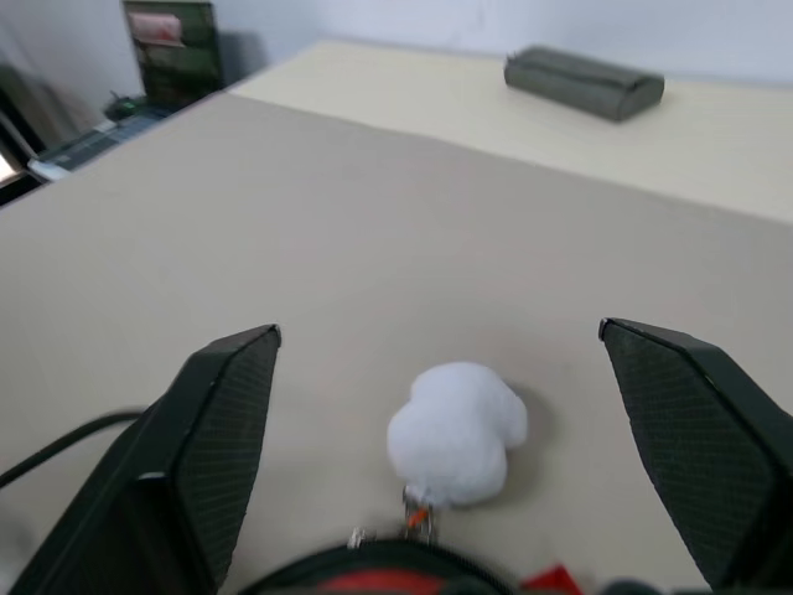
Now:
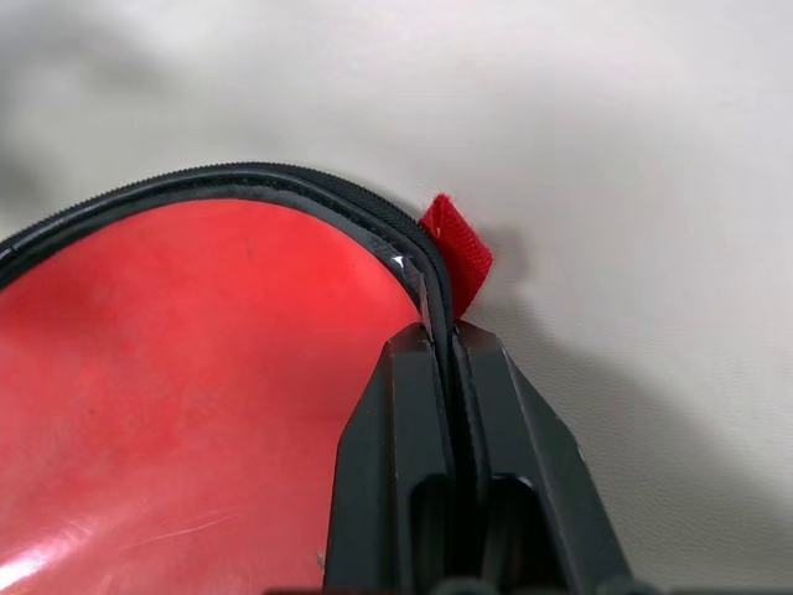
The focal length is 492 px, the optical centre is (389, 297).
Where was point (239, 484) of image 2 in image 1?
out of view
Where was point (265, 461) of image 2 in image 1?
out of view
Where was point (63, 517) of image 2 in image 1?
out of view
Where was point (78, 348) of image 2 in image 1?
out of view
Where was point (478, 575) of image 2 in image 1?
on the gripper
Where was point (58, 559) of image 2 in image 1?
out of view
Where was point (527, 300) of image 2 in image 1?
out of view
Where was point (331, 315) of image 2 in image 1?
out of view
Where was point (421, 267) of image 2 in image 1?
out of view
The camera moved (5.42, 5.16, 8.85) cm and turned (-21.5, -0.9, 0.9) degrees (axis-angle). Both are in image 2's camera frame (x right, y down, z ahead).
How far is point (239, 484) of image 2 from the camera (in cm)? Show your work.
Match in image 1: out of view, so can't triangulate
Depth ≈ 10.6 cm
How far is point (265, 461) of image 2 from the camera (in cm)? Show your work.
Match in image 1: out of view, so can't triangulate
Depth ≈ 10.7 cm
